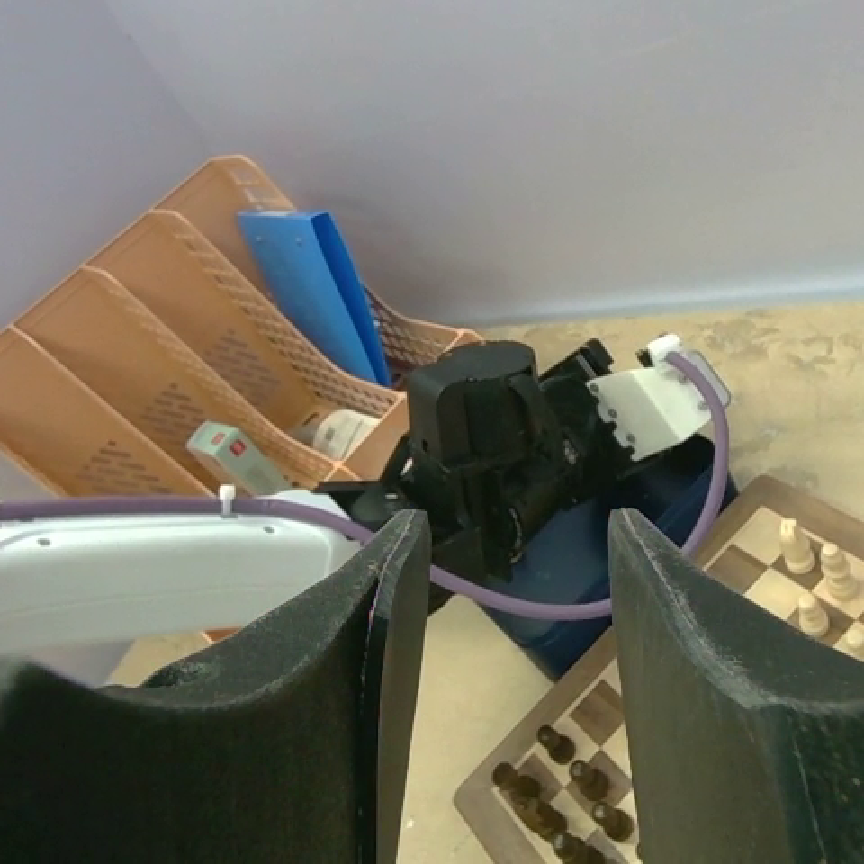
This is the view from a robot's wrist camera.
Determine whether the board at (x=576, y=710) is within 86 cm of the end-effector fingertips.
yes
